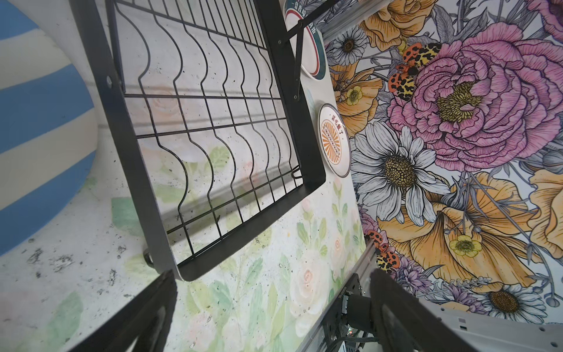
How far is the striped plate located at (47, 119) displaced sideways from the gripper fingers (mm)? left: 177
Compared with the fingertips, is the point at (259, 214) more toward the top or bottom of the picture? top
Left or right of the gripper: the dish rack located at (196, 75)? left
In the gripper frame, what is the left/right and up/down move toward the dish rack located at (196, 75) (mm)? left: 100; up: 75
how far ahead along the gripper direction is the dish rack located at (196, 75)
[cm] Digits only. 22.6
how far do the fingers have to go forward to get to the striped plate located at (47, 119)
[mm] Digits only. 97
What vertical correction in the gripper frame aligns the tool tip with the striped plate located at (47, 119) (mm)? up: 51
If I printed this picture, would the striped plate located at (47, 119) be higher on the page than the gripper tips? yes
